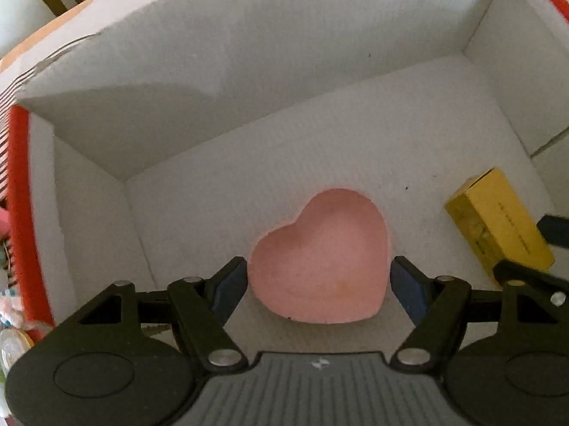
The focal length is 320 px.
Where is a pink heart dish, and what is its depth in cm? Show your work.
Position in the image: (323, 265)
Opposite edges: (249, 256), (391, 256)
Apparent span = 391 - 249 = 142 px
Physical span ~ 6.7 cm
Depth = focal length * physical span / apparent span = 320 * 6.7 / 142 = 15.1 cm
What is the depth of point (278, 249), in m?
0.152
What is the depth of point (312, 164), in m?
0.189
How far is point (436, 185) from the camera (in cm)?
18.9
